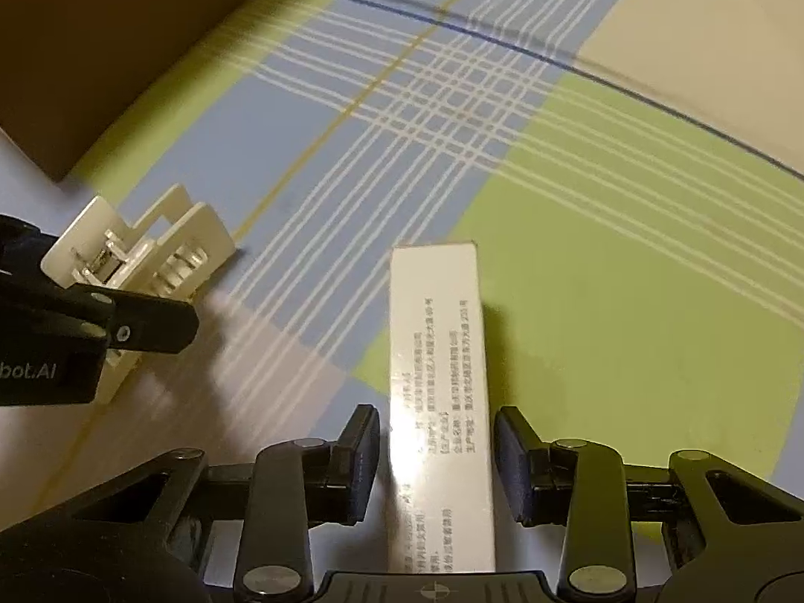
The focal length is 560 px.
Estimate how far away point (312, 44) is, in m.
0.268
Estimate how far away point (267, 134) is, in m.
0.241
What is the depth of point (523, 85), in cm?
24.2
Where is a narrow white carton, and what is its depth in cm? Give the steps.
Location: (439, 404)
Edge pixels: (389, 409), (489, 407)
Size in pixels = sqrt((489 - 389)^2 + (409 - 407)^2) = 100 px
Real size: about 2.3 cm
Distance = focal length * real size / size in pixels = 560 * 2.3 / 100 = 12.9 cm
